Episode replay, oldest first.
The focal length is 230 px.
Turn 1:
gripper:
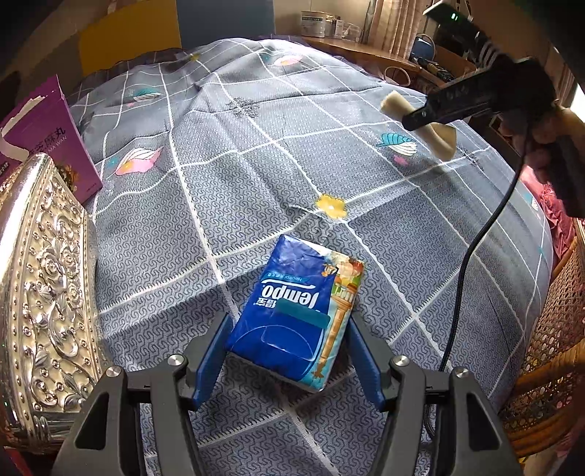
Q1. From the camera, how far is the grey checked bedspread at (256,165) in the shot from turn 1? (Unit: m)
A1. about 0.199 meters

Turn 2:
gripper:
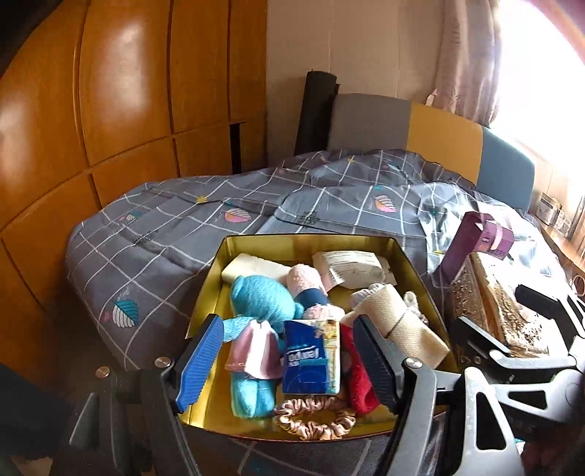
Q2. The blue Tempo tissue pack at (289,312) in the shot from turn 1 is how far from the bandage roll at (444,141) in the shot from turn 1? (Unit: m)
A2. about 0.308 meters

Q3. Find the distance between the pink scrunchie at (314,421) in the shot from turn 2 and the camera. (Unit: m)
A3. about 0.176 meters

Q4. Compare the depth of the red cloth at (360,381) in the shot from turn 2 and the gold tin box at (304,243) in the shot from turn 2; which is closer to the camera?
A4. the red cloth

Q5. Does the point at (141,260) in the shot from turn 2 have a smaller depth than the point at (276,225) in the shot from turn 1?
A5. nope

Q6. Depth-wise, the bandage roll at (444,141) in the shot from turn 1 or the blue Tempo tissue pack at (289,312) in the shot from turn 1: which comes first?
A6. the blue Tempo tissue pack

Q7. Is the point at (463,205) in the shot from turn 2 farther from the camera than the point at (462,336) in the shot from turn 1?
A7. yep

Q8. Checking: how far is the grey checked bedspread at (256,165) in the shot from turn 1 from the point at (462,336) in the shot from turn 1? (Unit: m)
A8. about 0.233 meters

